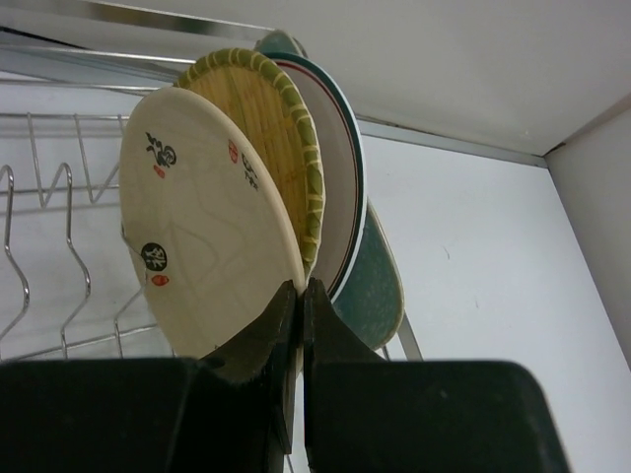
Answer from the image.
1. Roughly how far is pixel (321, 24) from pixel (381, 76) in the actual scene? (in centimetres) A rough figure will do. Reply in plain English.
The estimated distance from pixel (381, 76) to pixel (321, 24) is 11 cm.
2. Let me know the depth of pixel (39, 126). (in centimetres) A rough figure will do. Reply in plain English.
Pixel (39, 126) appears at a camera distance of 30 cm.
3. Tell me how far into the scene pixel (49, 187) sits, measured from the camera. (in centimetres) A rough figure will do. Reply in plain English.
Pixel (49, 187) is at a depth of 29 cm.
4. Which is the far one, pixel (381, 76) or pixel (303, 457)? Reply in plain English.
Between pixel (381, 76) and pixel (303, 457), the one lying at greater depth is pixel (381, 76).
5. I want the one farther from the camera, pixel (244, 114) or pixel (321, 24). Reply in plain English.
Of pixel (244, 114) and pixel (321, 24), the one farther from the camera is pixel (321, 24).
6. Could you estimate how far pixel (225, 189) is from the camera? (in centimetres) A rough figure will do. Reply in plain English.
The estimated depth of pixel (225, 189) from the camera is 16 cm.
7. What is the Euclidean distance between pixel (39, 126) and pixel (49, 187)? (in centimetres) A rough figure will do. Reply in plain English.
A straight line from pixel (39, 126) to pixel (49, 187) would be 5 cm long.
